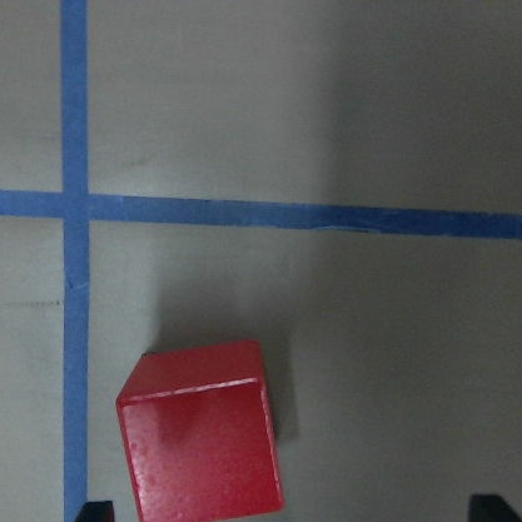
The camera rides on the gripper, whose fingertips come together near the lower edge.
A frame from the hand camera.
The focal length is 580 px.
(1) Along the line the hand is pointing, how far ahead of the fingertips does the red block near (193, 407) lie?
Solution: 0.030 metres
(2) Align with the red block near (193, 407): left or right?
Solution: left
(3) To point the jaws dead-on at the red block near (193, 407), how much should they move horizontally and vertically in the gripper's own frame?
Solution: left: 0.029 metres and up: 0.020 metres
